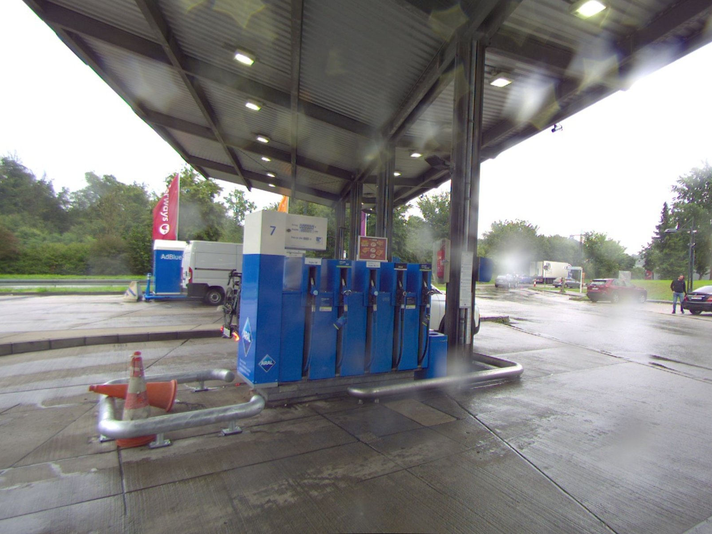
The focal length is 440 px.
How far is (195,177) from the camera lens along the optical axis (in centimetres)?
4465

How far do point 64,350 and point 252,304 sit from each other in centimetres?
479

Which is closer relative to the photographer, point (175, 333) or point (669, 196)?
point (175, 333)

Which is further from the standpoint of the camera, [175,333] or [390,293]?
[175,333]

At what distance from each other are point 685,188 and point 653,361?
5464cm

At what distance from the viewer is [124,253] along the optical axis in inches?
1573

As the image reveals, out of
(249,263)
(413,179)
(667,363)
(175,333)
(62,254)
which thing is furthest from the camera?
(62,254)

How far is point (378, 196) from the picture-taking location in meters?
12.1

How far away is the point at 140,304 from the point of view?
1627 cm

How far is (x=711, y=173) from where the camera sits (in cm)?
4617

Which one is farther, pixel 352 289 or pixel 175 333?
pixel 175 333

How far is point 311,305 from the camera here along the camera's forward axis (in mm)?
4988

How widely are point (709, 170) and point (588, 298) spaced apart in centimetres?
3181

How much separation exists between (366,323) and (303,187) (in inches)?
719

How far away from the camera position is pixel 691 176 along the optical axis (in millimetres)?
46089

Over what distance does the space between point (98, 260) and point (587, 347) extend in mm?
41077

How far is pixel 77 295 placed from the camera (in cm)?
2003

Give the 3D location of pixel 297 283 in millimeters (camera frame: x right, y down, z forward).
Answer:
(-628, 175, 4867)

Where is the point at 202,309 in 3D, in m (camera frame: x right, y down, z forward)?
(-5.03, 1.35, 14.86)

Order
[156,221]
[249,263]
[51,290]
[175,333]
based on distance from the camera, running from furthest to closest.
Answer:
[156,221]
[51,290]
[175,333]
[249,263]

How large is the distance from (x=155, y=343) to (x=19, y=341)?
6.70ft

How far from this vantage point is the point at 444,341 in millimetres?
6294

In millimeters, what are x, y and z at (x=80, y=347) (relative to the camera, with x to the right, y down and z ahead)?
(-4648, 1319, 7777)
